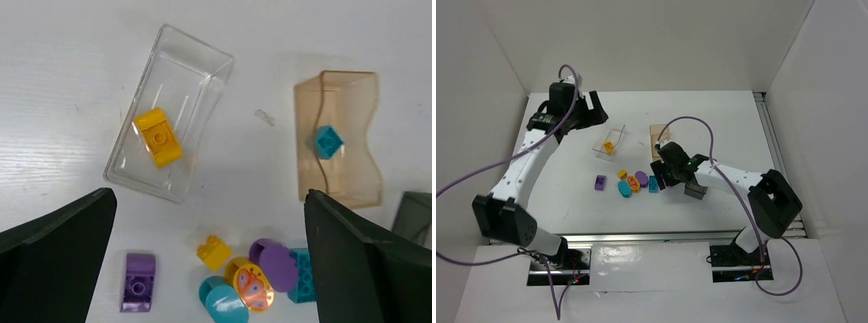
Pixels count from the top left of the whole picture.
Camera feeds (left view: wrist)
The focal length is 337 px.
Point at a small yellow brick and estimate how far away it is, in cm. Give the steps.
Pixel: (214, 253)
Endpoints: (203, 263), (224, 242)
Size in pixels = √((224 − 203)² + (263 − 242)²) = 30 px
Physical size ≈ 3.2 cm
Distance from the camera = focal length × physical size / size in pixels = 337 × 3.2 / 30 = 35.9 cm
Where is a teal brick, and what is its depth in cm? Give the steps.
Pixel: (301, 263)
Endpoints: (301, 248), (301, 303)
Size in pixels = 303 − 248 = 55 px
Physical size ≈ 6.8 cm
Distance from the camera = focal length × physical size / size in pixels = 337 × 6.8 / 55 = 41.7 cm
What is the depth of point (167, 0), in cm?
38.5
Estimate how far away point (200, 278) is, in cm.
39.8
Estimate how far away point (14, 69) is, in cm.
33.7
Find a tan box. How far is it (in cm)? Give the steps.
Pixel: (353, 123)
Endpoints: (296, 141), (366, 138)
Size in pixels = √((366 − 296)² + (141 − 138)²) = 70 px
Physical size ≈ 8.9 cm
Distance from the camera = focal length × physical size / size in pixels = 337 × 8.9 / 70 = 42.8 cm
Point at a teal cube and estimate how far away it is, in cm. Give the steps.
Pixel: (327, 141)
Endpoints: (323, 126), (332, 157)
Size in pixels = √((332 − 323)² + (157 − 126)²) = 32 px
Physical size ≈ 4.1 cm
Distance from the camera = focal length × physical size / size in pixels = 337 × 4.1 / 32 = 43.2 cm
